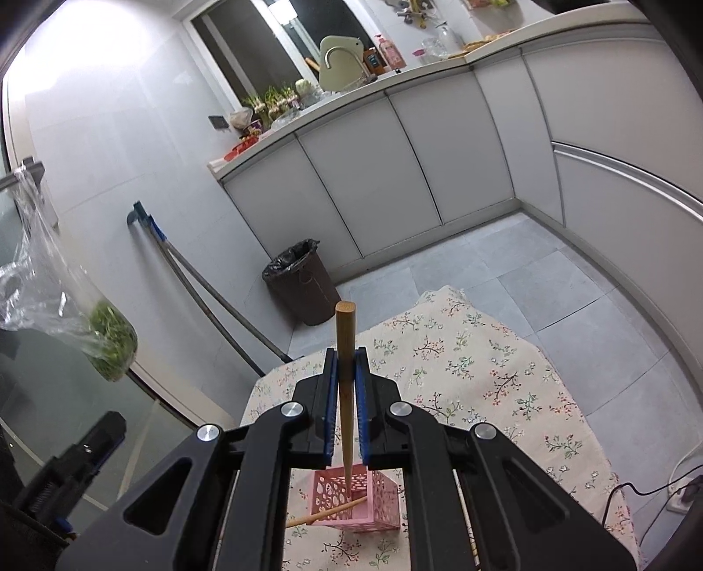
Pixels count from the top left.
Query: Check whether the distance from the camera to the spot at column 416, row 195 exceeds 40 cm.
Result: yes
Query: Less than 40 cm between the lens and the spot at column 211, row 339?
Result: no
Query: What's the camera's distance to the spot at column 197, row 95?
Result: 103.6 cm
